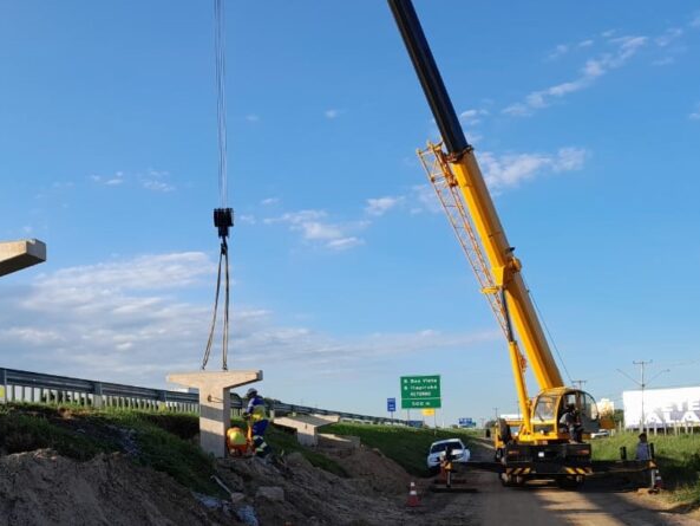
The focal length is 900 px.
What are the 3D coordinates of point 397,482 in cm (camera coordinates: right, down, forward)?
(167, 780, 3204)

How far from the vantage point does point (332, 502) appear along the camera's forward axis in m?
20.2

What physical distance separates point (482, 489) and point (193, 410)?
9672 mm

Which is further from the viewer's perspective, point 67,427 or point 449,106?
point 449,106

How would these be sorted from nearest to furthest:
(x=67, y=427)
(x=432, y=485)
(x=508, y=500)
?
1. (x=67, y=427)
2. (x=508, y=500)
3. (x=432, y=485)

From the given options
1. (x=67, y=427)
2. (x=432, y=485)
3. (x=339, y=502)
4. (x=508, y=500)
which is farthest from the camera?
(x=432, y=485)

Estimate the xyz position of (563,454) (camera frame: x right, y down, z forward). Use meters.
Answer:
(6.21, 5.56, 26.40)

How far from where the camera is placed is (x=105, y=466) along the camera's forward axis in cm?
1204

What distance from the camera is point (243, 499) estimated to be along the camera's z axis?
52.5 feet

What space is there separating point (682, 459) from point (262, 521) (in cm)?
1967

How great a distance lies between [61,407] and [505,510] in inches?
431

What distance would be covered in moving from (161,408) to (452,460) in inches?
446

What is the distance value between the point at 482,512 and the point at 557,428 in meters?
5.71

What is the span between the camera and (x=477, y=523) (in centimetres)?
1985

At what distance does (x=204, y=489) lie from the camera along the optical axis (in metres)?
15.9

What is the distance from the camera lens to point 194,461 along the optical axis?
1760 cm

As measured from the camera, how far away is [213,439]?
21437 mm

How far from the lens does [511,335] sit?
27.7m

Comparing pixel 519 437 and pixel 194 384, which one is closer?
pixel 194 384

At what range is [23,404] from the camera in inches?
700

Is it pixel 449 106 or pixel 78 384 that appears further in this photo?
pixel 449 106

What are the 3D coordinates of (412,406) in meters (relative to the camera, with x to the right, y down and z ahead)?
(4.10, 9.37, 59.23)

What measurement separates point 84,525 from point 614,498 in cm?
1884
